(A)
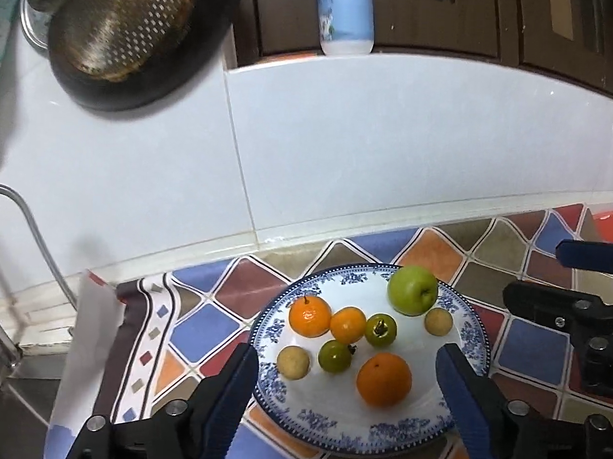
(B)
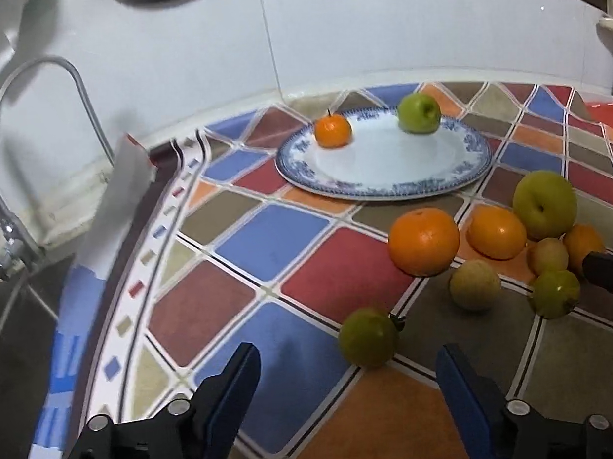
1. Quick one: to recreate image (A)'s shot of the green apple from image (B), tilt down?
no
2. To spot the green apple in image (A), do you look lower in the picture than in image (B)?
yes
